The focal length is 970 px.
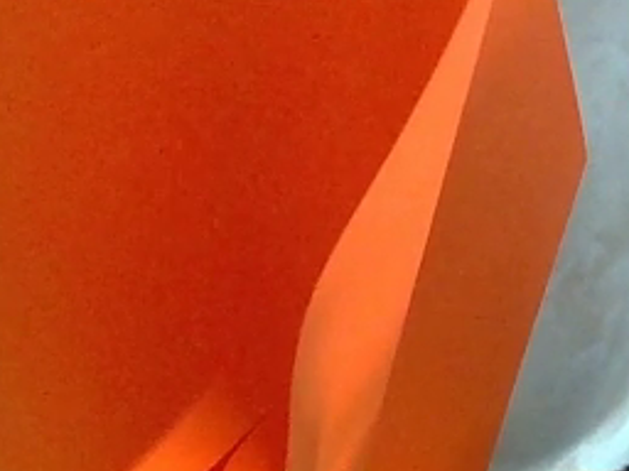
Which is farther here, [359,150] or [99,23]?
[359,150]

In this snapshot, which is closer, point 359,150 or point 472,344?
point 359,150

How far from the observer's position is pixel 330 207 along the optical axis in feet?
0.38

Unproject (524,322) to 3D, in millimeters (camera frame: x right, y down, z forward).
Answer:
(34, 14, 158)

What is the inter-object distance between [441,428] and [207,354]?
0.171ft

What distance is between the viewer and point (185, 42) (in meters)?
0.10

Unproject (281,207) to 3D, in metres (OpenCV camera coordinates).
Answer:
(-0.004, -0.003, 0.111)

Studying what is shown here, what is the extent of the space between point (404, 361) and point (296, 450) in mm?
22

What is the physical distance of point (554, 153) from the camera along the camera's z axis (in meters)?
0.15

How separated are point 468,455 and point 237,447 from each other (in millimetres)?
53

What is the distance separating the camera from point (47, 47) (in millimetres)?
86

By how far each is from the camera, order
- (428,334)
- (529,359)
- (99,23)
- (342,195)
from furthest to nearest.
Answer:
(529,359)
(428,334)
(342,195)
(99,23)

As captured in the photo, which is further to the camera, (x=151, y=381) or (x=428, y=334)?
(x=428, y=334)

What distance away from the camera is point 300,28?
10.6 cm

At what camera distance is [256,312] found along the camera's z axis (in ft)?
0.37

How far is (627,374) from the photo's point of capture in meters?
0.19

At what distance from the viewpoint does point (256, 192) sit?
0.11m

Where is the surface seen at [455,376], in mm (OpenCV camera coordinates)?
(21, 21, 147)

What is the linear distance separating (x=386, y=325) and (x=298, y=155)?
0.03m

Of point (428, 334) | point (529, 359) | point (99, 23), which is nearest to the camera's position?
point (99, 23)

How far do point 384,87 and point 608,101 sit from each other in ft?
0.19

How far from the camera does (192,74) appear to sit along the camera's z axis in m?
0.10
